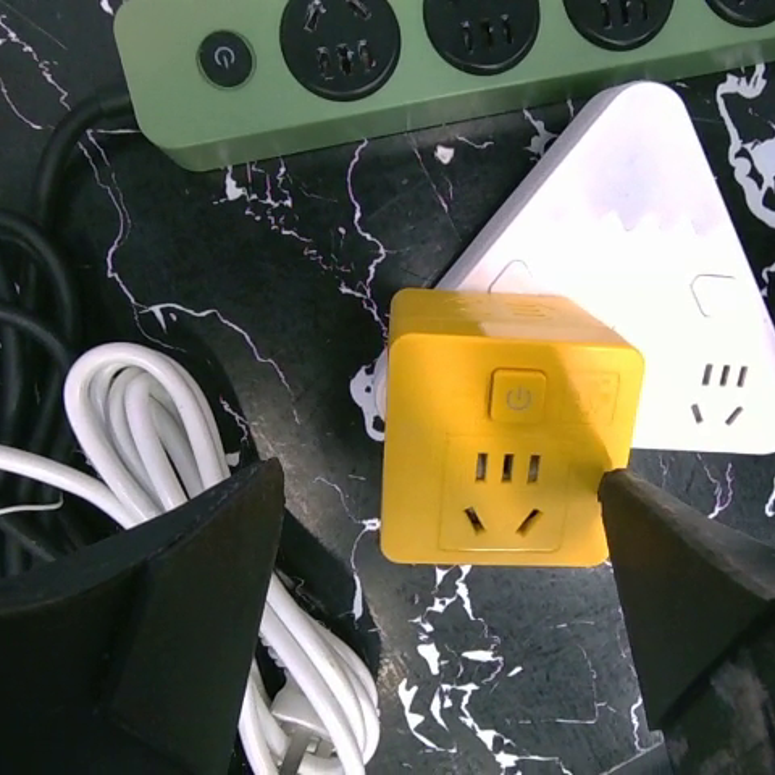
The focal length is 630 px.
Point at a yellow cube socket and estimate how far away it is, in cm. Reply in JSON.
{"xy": [514, 391], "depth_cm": 14.3}
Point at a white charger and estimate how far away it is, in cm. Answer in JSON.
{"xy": [619, 226], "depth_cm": 19.4}
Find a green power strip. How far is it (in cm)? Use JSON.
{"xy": [223, 96], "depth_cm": 19.1}
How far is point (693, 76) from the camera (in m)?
0.233
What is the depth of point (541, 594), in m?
0.254
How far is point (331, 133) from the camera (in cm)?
20.9
